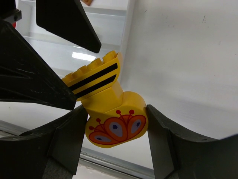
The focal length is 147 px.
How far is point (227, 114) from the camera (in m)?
0.287
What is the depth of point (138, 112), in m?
0.128
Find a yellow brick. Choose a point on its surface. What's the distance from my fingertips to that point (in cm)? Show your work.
Where the fingertips would meet: pixel (116, 107), depth ~ 14.9 cm
Yellow brick: pixel (107, 112), depth ~ 12.9 cm
Forward = object depth - fingertip depth = 12.9 - 14.9 = -2.0 cm
Right of the fingertips ~ -0.7 cm
Down from the fingertips ~ 0.2 cm
Distance = sqrt(forward**2 + right**2 + down**2) = sqrt((-2.0)**2 + (-0.7)**2 + 0.2**2) = 2.1 cm
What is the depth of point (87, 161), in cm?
37.3
